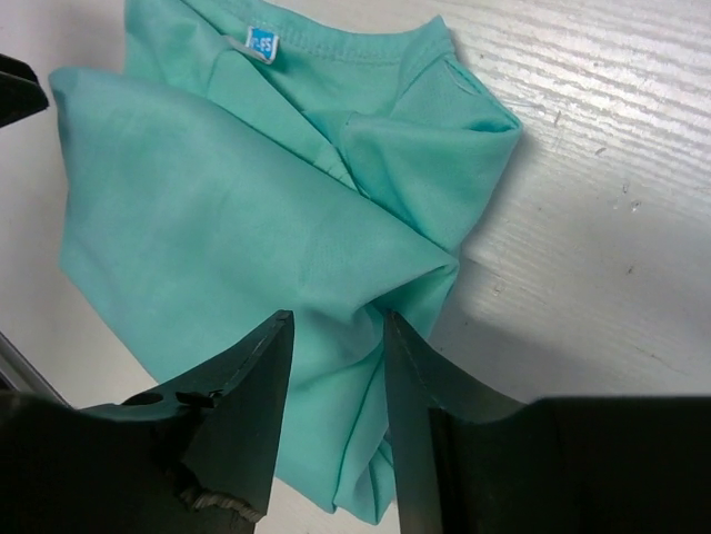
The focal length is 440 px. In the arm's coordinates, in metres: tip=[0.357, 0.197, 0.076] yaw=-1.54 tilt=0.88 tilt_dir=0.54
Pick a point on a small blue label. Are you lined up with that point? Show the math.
Small blue label: pixel (262, 41)
Spot straight below the gripper: (352, 316)
Error right in the picture ≈ -0.071 m
Error up in the picture ≈ 0.117 m
Picture right, in the arm's axes = (cos(yaw), sin(yaw)) = (cos(-1.54), sin(-1.54)) = (0.031, -1.000)
Picture up, in the arm's axes = (-sin(yaw), cos(yaw)) = (1.000, 0.031)
Move = error right × picture right + error up × picture up = -0.071 × (0.031, -1.000) + 0.117 × (1.000, 0.031) = (0.115, 0.075) m
Goal = tip + move = (0.357, 0.197) + (0.115, 0.075) = (0.472, 0.272) m
Length of the move = √(0.115² + 0.075²) = 0.137 m
Lined up (within 0.02 m)? 0.137 ≥ 0.02, so no
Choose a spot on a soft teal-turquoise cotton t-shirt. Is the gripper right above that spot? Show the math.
Soft teal-turquoise cotton t-shirt: pixel (317, 183)
Spot straight below the gripper: (352, 316)
Error right in the picture ≈ -0.028 m
Error up in the picture ≈ 0.049 m
Picture right, in the arm's axes = (cos(yaw), sin(yaw)) = (cos(-1.54), sin(-1.54)) = (0.031, -1.000)
Picture up, in the arm's axes = (-sin(yaw), cos(yaw)) = (1.000, 0.031)
Move = error right × picture right + error up × picture up = -0.028 × (0.031, -1.000) + 0.049 × (1.000, 0.031) = (0.048, 0.030) m
Goal = tip + move = (0.357, 0.197) + (0.048, 0.030) = (0.405, 0.227) m
Length of the move = √(0.048² + 0.030²) = 0.057 m
Lined up (within 0.02 m)? 0.057 ≥ 0.02, so no
